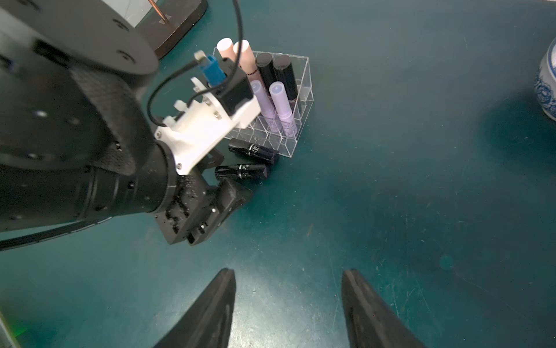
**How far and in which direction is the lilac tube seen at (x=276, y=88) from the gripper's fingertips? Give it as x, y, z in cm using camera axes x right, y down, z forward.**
(-0.8, -13.5, 12.2)

